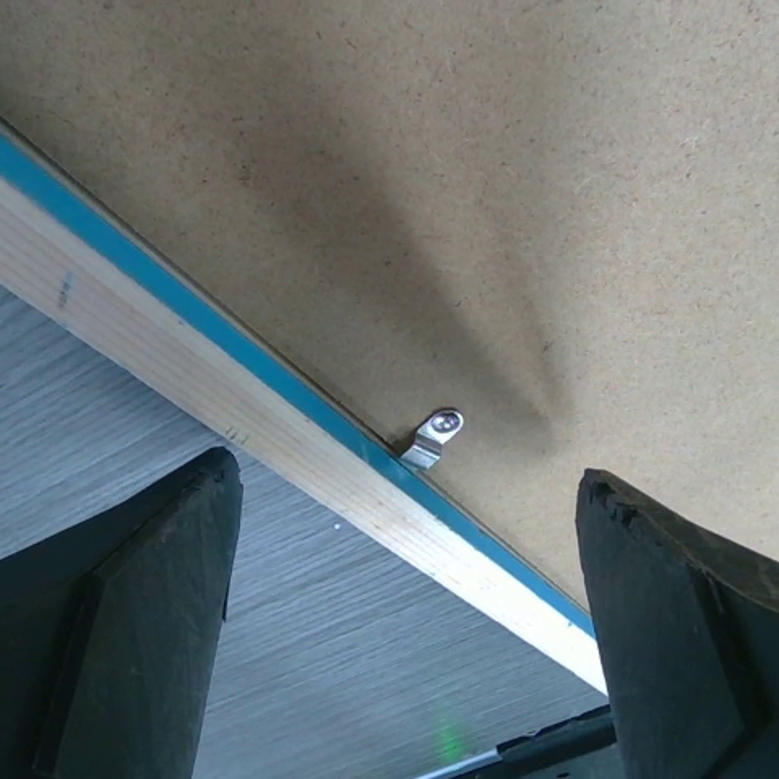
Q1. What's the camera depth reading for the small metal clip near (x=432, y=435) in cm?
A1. 15.8 centimeters.

